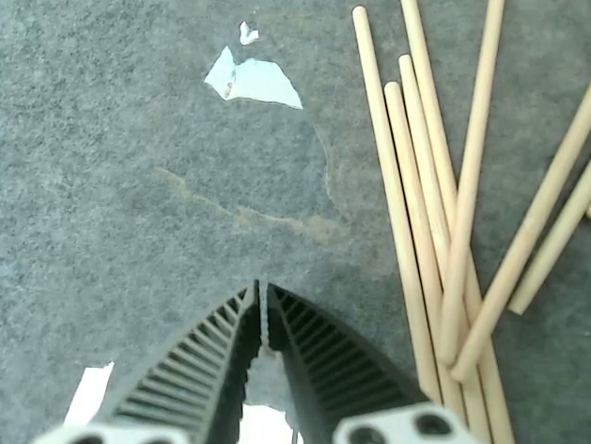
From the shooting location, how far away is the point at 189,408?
0.080 metres

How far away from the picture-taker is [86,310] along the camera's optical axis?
16.8 centimetres

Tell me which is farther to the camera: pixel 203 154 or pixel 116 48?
pixel 116 48

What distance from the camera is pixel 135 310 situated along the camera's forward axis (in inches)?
6.45

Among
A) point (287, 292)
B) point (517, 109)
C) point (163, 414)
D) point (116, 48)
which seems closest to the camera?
point (163, 414)

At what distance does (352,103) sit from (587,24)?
3.50 inches

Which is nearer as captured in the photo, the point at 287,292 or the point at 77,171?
the point at 287,292

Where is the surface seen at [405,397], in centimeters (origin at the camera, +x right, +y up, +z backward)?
(2.1, -3.4, -8.2)

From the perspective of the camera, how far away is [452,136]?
0.506ft

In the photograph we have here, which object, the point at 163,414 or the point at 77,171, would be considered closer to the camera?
the point at 163,414

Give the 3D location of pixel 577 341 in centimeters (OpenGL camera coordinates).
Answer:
(8.7, -3.7, -13.1)

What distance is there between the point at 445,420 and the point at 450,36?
143 millimetres

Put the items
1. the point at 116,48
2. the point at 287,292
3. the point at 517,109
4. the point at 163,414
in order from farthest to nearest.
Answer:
the point at 116,48, the point at 517,109, the point at 287,292, the point at 163,414

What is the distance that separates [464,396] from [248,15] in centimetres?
16.9

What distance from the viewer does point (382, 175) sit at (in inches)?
6.13

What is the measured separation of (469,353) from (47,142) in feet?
0.629

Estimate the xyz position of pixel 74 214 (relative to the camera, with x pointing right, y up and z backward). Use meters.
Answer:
(-0.093, 0.003, -0.180)

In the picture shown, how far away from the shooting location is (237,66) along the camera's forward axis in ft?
0.592

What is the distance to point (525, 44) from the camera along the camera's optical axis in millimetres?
157

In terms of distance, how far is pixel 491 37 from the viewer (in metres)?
0.157

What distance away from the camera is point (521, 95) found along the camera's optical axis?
0.153 metres

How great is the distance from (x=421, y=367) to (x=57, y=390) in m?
0.136

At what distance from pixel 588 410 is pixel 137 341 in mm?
152
